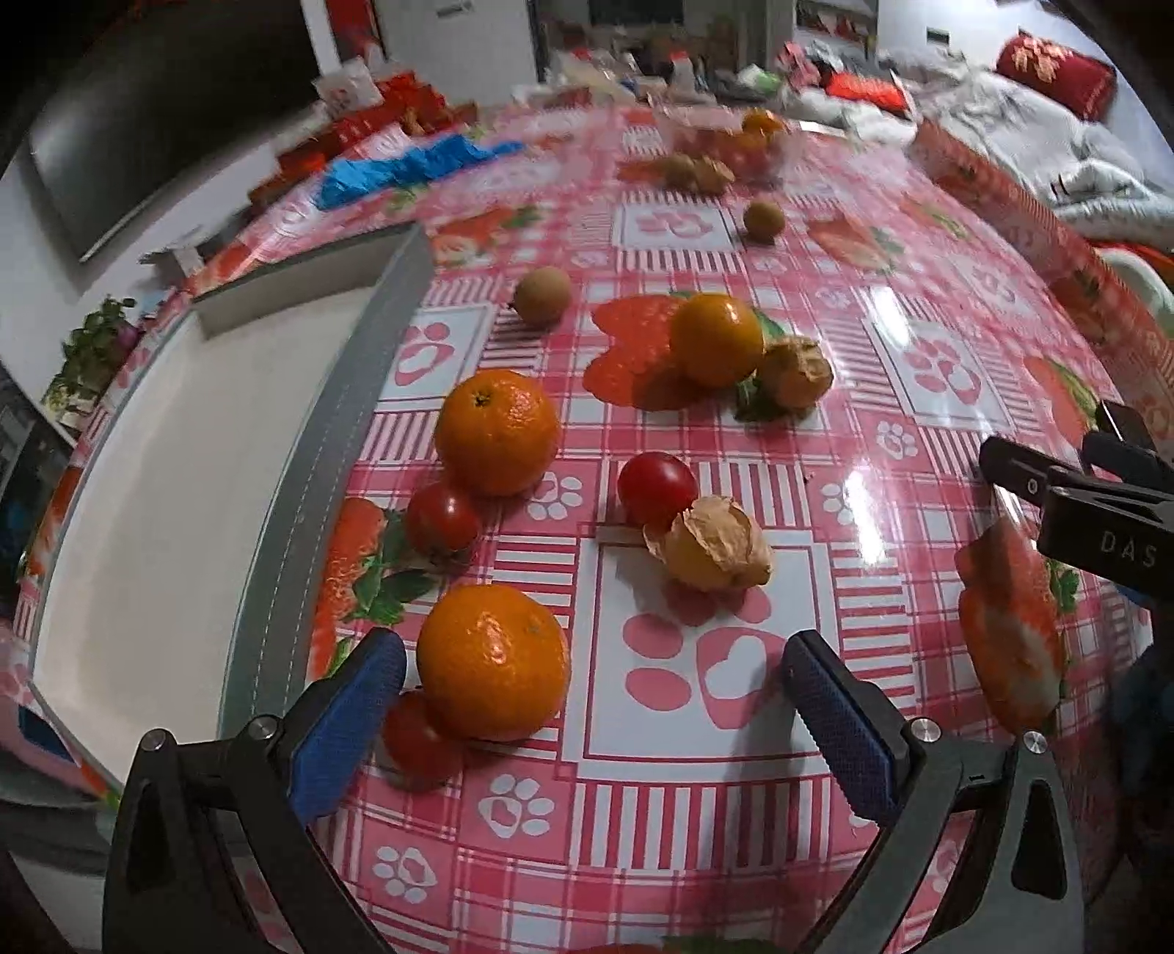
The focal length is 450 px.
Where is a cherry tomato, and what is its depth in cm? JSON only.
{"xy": [442, 525], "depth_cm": 12.3}
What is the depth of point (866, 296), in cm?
19.3
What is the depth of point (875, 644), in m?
0.109
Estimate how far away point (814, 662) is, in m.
0.090
